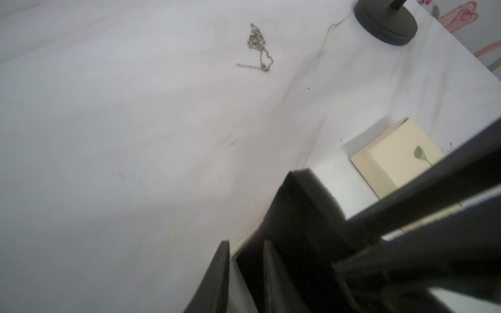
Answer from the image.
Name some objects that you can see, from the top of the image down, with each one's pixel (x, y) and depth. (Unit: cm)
1. black round stand: [391, 23]; 29.1 cm
2. silver chain necklace: [256, 41]; 22.5 cm
3. cream cardboard box: [403, 151]; 17.3 cm

